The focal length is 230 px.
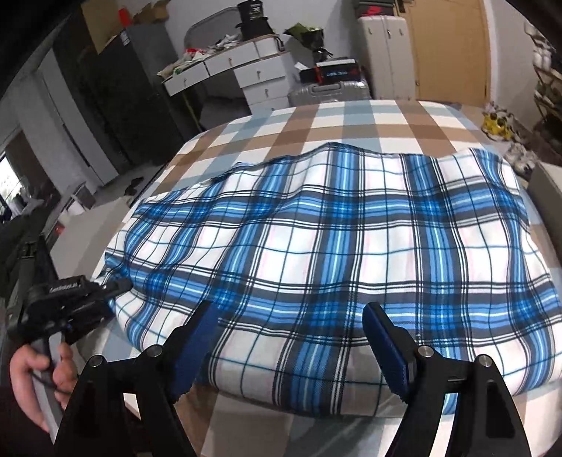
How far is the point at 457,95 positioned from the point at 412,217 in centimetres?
191.2

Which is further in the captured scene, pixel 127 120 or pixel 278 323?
pixel 127 120

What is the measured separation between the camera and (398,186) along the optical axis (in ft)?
0.74

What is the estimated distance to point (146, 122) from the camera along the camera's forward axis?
1486mm

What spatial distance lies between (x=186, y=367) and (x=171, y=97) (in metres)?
1.86

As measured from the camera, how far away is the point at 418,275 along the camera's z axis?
15.3cm

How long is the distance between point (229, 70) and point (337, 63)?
28.61 inches

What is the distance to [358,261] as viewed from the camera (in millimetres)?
180

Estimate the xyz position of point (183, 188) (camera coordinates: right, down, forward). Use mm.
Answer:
(-185, -78, 399)

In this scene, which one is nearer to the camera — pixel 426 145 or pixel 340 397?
pixel 340 397

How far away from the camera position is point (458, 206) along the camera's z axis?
177 millimetres

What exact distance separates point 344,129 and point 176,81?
1.49m

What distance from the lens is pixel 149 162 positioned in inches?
72.32

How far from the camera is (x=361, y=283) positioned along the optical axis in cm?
16.6

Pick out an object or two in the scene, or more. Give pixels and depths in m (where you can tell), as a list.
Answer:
- silver suitcase (329,90): 0.978 m
- white cabinet (386,50)
- wooden door (450,42)

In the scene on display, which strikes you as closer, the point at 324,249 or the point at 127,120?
the point at 324,249

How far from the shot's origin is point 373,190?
0.749ft

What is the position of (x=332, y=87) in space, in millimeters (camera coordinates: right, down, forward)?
(245, -710, 961)
